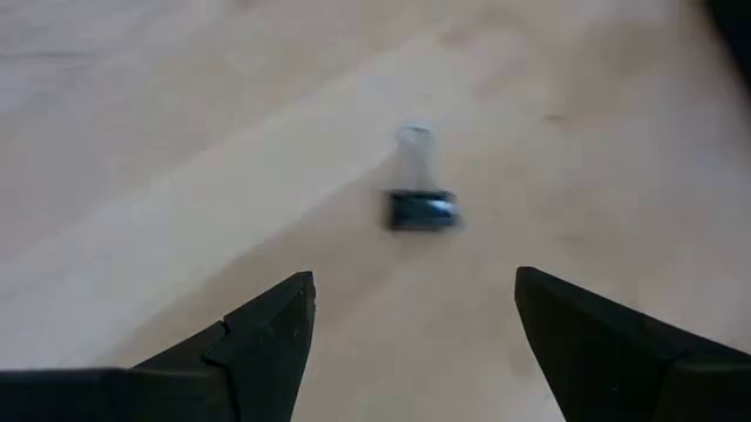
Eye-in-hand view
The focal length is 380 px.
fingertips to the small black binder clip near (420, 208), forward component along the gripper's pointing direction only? Approximately 8.5 centimeters.
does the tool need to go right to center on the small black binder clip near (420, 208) Yes.
